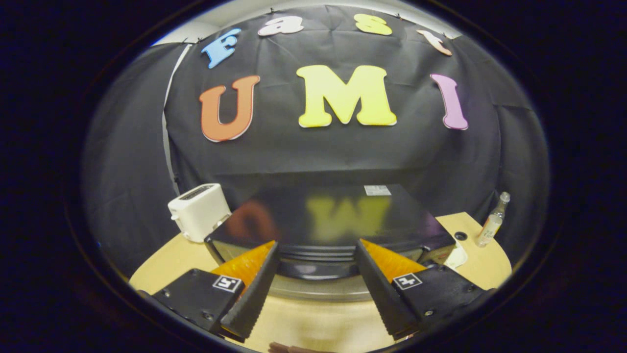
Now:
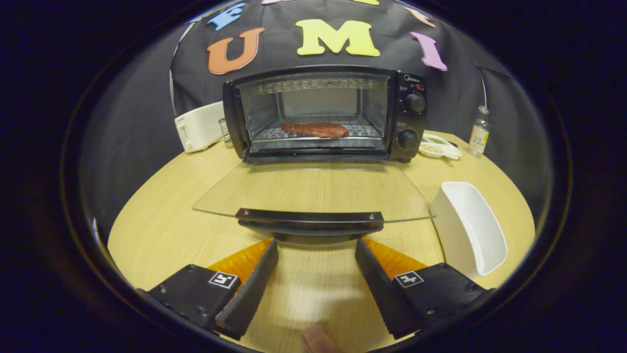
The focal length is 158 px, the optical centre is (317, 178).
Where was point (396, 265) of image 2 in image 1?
on the gripper
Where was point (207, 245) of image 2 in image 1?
out of view
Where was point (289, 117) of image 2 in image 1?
hidden
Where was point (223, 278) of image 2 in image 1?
on the gripper
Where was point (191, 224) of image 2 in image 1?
out of view
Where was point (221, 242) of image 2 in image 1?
out of view
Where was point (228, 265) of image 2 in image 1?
on the gripper
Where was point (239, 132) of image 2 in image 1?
hidden
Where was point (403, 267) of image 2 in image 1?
on the gripper
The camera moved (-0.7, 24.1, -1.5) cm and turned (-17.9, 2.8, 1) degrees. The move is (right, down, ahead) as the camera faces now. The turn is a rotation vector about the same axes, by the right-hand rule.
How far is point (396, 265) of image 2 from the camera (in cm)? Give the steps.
Match in image 1: it moves with the camera, so can't triangulate
Depth ≈ 8.4 cm
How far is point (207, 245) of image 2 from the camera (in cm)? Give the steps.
Match in image 1: out of view, so can't triangulate
Depth ≈ 13.6 cm
